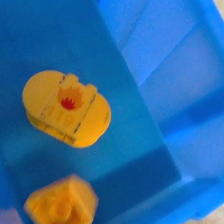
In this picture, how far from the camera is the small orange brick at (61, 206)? About 166 mm.
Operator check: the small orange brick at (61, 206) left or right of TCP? Left.
